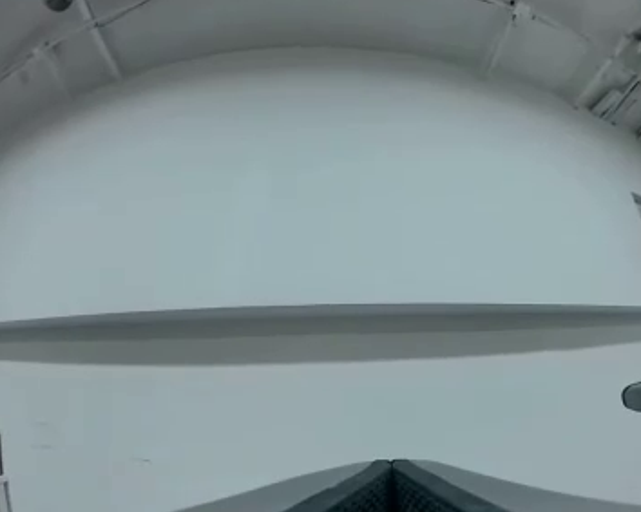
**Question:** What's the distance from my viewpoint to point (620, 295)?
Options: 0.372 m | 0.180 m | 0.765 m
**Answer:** 0.765 m

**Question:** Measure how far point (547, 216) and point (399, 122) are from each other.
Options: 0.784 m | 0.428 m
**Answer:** 0.784 m

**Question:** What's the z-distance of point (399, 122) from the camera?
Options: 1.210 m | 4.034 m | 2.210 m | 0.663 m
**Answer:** 1.210 m

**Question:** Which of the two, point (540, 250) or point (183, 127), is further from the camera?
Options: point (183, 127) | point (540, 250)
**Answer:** point (183, 127)

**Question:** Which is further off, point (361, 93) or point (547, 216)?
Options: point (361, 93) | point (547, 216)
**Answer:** point (361, 93)

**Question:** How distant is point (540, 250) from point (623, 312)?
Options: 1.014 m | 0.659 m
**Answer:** 0.659 m

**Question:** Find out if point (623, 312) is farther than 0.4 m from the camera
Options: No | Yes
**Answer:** Yes

